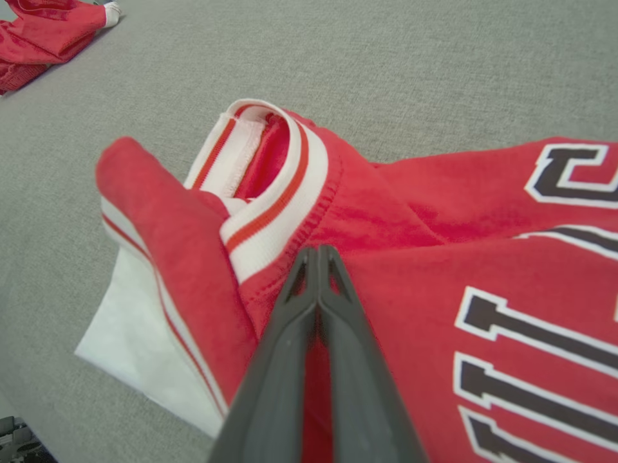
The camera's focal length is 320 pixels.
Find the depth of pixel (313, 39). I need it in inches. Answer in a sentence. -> From the viewpoint of this photo, pixel (313, 39) is 10.0 inches away.
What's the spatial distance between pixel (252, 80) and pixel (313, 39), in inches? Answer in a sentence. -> The estimated distance from pixel (313, 39) to pixel (252, 80) is 2.4 inches.
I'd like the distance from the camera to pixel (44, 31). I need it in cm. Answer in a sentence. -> The z-distance from the camera to pixel (44, 31) is 37.4 centimeters.
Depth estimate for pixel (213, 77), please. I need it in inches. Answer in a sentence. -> Measured from the camera, pixel (213, 77) is 10.4 inches away.
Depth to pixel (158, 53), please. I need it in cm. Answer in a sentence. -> In camera coordinates, pixel (158, 53) has a depth of 32.2 centimeters.
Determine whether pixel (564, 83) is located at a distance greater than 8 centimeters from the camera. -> yes
